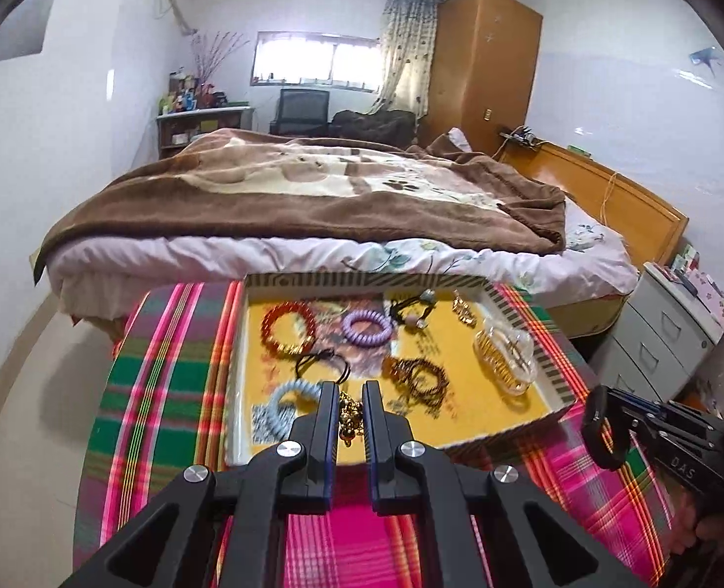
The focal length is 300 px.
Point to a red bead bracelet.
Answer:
(288, 328)

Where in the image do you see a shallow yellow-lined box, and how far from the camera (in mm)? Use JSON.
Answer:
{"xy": [560, 390], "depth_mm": 265}

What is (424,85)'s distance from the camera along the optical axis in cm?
214.6

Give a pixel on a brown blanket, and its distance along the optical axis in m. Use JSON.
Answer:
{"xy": [305, 198], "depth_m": 0.783}

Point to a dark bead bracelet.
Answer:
(417, 375)

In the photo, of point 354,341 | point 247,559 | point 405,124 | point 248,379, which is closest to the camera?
point 247,559

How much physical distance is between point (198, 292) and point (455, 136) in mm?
2004

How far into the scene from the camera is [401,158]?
1.670 metres

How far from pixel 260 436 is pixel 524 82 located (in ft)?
8.394

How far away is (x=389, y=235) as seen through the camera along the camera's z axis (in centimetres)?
66.6

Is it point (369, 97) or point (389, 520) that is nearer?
point (389, 520)

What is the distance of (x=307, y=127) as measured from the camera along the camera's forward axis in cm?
224.6

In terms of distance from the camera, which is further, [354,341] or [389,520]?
[354,341]

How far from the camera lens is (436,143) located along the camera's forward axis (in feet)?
5.988

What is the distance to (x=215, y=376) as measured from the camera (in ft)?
0.826

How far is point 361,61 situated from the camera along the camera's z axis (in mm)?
2142

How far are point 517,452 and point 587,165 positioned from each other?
68.50 inches

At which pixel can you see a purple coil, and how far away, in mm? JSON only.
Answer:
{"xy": [367, 327], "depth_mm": 335}

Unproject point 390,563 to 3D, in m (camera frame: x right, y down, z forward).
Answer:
(0.021, 0.181, 0.145)

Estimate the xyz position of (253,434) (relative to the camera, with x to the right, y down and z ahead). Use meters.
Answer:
(-0.086, 0.111, 0.211)

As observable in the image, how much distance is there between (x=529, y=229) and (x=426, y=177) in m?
0.518

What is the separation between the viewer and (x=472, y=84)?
5.333 feet

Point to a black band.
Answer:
[603, 428]
